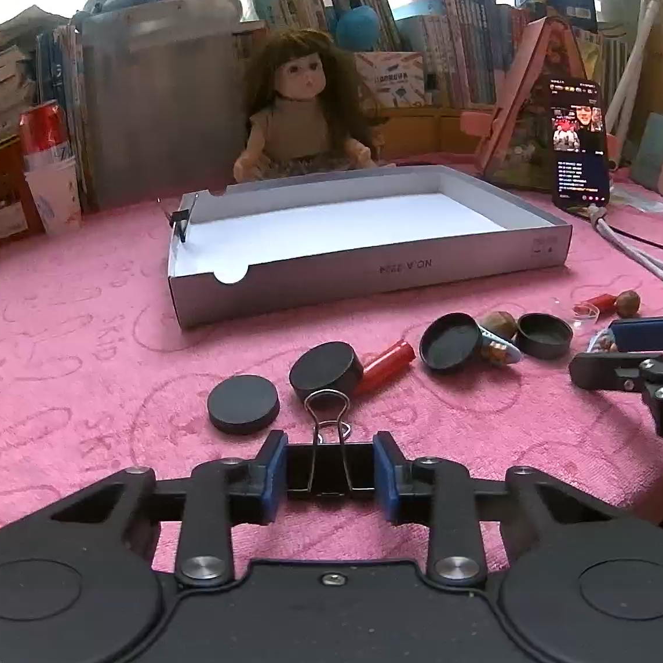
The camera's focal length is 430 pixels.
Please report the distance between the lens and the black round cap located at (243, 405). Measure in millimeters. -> 191 mm.
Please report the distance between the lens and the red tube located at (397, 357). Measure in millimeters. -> 211 mm.
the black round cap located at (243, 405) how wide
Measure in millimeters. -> 33 mm.
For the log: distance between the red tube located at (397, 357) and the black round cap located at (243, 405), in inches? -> 3.1 in.
